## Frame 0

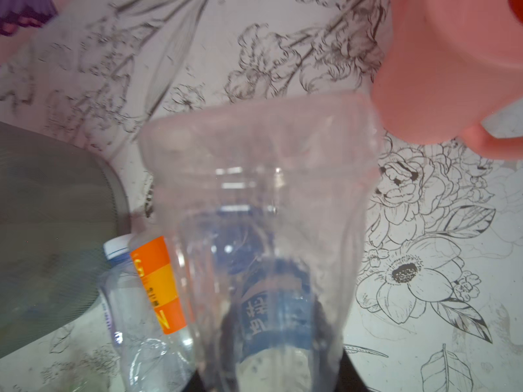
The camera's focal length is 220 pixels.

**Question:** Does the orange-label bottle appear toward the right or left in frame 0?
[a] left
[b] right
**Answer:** a

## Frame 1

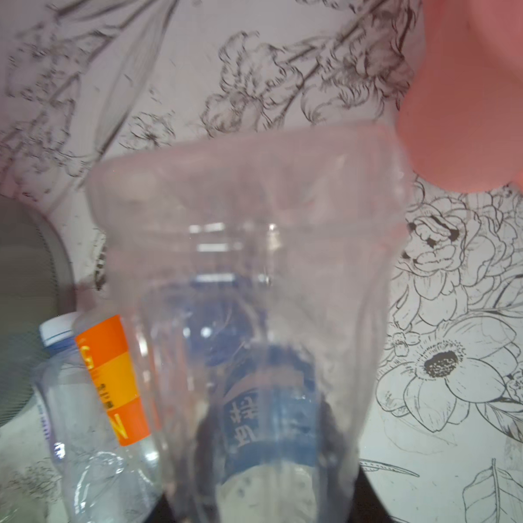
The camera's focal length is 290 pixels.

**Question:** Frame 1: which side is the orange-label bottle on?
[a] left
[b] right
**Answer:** a

